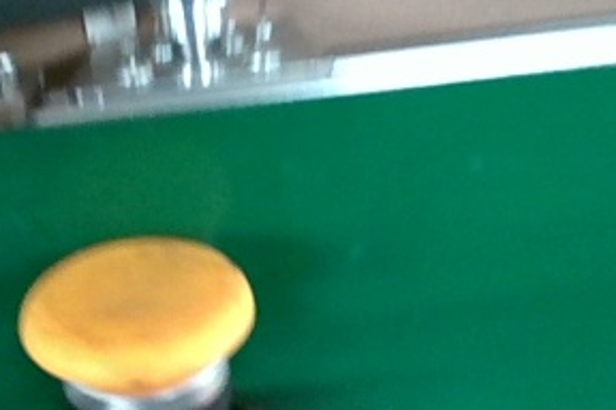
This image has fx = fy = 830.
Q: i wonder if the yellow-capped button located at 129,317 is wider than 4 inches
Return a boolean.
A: false
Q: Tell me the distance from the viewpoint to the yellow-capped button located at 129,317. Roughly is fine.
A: approximately 6 inches
